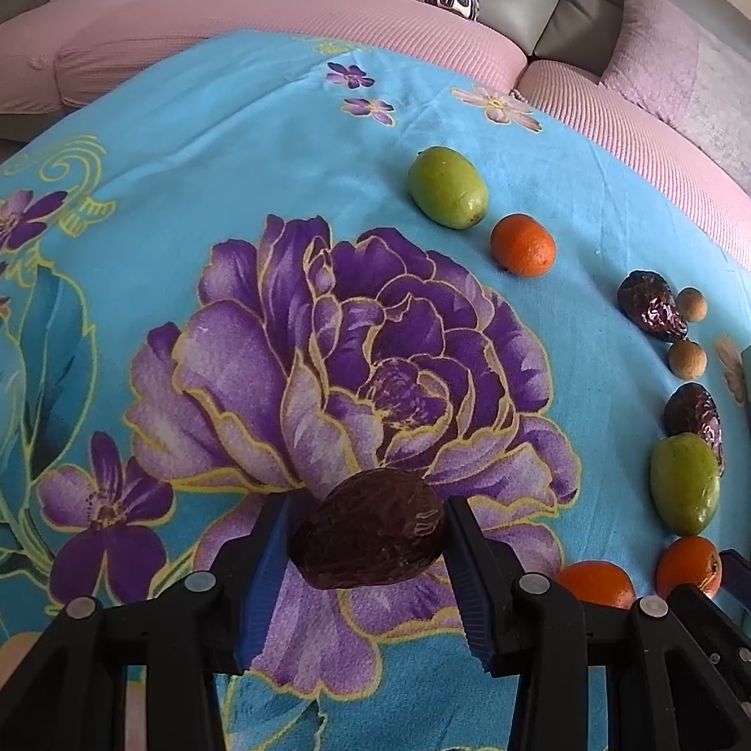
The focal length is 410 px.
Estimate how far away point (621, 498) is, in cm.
15.1
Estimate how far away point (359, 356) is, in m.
0.151
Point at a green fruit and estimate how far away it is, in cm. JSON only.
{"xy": [446, 186], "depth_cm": 18.3}
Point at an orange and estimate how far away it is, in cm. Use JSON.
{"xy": [521, 244], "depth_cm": 18.0}
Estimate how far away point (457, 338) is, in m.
0.164
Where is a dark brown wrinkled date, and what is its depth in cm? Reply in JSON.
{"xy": [375, 530], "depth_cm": 10.1}
